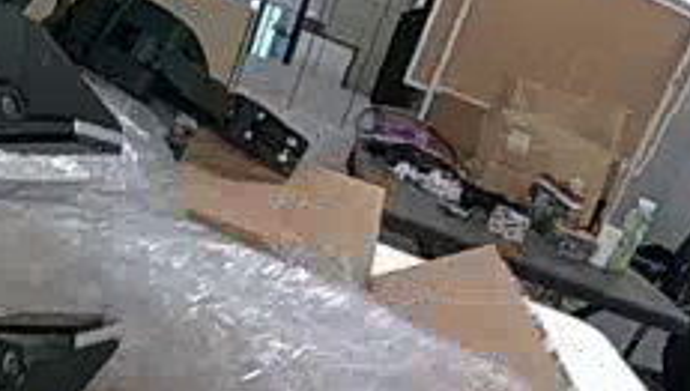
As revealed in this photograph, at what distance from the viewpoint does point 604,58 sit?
3393 millimetres

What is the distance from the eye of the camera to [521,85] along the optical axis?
1791 millimetres

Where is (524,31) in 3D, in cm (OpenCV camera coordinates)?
(91.9, -83.9, 330.6)

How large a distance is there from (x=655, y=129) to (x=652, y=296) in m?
2.454

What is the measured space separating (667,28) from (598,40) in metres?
0.395

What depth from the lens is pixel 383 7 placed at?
5737 mm

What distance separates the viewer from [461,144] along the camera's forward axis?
11.341 feet

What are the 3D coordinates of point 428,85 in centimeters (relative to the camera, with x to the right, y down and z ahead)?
(43.0, -56.0, 331.3)

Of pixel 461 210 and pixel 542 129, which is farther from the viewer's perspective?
pixel 542 129

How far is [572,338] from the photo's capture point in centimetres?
73.7

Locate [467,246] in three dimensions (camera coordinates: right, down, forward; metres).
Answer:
(0.245, 0.101, 1.276)

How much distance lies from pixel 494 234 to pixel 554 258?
14.9cm

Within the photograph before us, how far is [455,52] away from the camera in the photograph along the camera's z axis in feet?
10.800

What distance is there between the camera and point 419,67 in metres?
3.293

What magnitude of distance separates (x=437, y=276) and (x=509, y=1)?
317.1 centimetres

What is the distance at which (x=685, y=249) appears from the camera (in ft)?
14.423

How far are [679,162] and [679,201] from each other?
11.13 inches

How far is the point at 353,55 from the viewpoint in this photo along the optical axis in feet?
19.169

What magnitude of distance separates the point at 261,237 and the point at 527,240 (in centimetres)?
117.4
